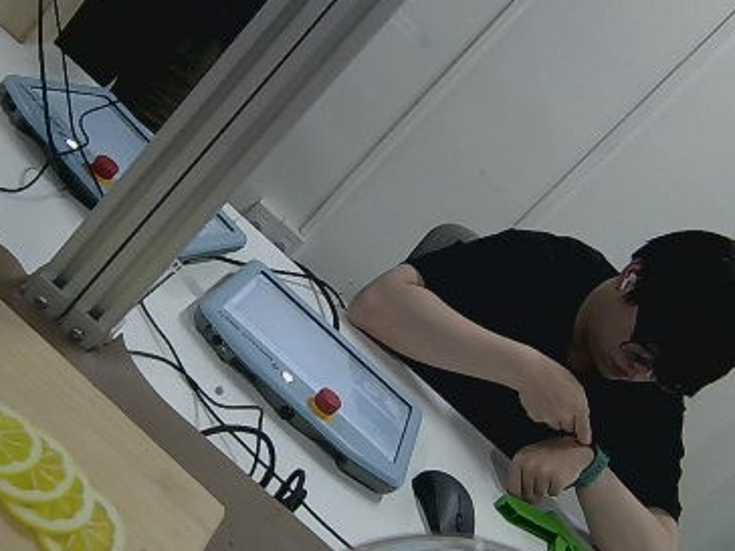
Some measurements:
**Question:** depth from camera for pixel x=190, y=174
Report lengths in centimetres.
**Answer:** 59.9 cm

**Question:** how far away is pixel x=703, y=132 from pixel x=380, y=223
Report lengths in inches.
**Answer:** 34.5 in

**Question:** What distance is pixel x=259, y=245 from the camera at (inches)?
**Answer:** 51.2 in

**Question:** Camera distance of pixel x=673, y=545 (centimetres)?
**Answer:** 138.8 cm

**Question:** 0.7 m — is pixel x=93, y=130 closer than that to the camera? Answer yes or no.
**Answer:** No

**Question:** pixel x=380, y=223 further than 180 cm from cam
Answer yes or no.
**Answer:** Yes

